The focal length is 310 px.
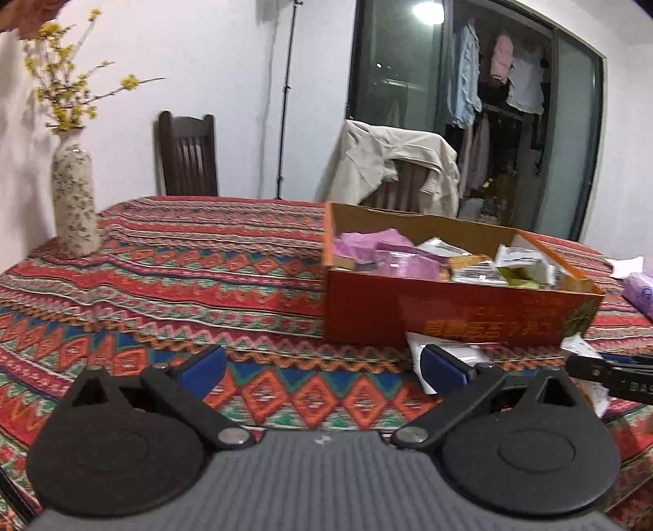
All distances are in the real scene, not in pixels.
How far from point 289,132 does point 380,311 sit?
1.698m

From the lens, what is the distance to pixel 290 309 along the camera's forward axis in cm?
29.9

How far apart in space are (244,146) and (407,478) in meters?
1.606

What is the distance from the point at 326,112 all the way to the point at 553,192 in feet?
6.529

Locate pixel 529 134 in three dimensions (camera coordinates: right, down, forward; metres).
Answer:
(2.618, -1.742, 2.945)

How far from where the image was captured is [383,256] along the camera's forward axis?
0.283m

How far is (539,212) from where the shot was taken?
2088mm

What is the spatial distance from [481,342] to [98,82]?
0.783 metres

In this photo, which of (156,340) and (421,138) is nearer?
(156,340)

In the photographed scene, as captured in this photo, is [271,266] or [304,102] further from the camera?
[304,102]

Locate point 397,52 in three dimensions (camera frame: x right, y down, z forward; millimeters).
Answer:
(502, -1493, 1647)

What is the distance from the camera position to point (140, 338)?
0.224 m

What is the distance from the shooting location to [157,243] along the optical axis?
0.415m

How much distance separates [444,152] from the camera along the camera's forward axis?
111.7 centimetres

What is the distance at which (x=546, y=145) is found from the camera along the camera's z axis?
72.95 inches

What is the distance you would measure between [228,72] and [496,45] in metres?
2.371

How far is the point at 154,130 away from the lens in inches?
26.91

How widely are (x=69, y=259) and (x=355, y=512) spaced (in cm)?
47.9

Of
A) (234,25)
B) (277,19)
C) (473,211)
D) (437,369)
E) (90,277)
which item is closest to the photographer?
(437,369)

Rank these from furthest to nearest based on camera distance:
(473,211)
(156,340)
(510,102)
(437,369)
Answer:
(473,211)
(510,102)
(156,340)
(437,369)

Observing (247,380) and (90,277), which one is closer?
(247,380)

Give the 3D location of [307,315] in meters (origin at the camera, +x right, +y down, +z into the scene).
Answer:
(-0.016, 0.042, 0.292)

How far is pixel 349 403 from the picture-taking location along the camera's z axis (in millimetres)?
198
